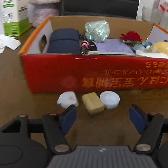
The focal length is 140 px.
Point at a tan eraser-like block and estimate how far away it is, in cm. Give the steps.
Position in the image: (93, 102)
Opposite edges: (87, 93), (98, 113)
Size in pixels = sqrt((98 - 87)**2 + (113 - 93)**2) = 23 px
Real size ~ 3.3 cm
Depth = focal length * real size / size in pixels = 140 * 3.3 / 23 = 20.1 cm
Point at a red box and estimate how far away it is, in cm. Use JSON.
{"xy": [114, 73], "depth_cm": 20.2}
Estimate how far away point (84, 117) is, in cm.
18.1
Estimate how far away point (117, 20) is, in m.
0.38
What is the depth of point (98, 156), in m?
0.05
